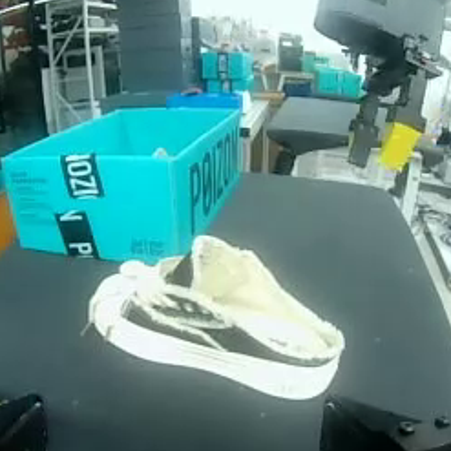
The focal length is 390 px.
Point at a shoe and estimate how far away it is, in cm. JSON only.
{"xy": [209, 309], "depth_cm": 30.6}
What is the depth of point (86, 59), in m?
3.209
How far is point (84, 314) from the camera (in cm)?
45.7
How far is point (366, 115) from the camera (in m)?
0.338
